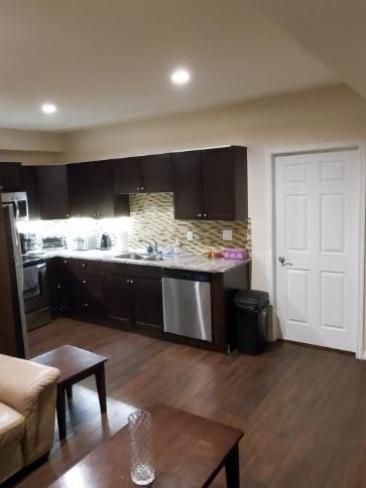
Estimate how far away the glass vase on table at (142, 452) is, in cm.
181.2
